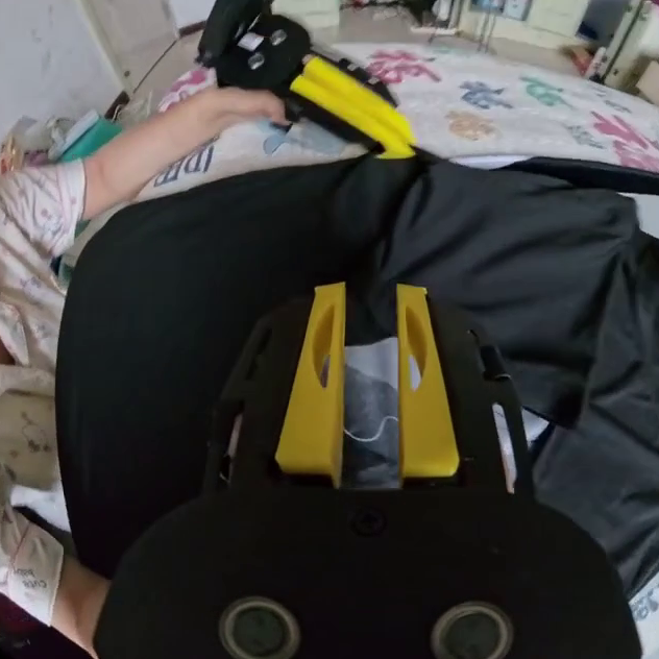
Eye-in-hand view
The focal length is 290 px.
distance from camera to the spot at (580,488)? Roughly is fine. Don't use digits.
One hundred seventy-seven millimetres
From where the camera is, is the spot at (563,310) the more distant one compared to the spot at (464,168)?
No
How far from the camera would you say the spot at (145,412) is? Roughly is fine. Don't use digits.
Two hundred forty-six millimetres
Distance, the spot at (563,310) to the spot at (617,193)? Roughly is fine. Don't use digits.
Two hundred nineteen millimetres
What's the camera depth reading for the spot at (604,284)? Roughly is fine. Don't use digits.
Two hundred twenty-one millimetres
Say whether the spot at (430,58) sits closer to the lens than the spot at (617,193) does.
No
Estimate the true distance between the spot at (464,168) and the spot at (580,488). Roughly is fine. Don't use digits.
Three hundred forty-six millimetres
